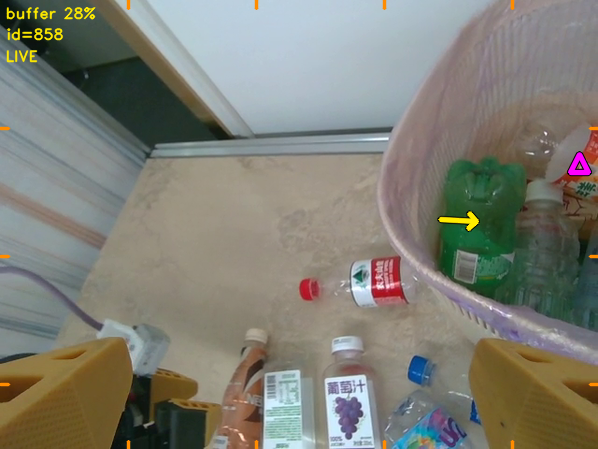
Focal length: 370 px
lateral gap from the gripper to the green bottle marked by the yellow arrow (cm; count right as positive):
14
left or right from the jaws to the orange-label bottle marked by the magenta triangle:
right
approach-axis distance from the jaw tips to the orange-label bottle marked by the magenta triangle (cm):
23
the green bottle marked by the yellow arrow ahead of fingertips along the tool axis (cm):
20
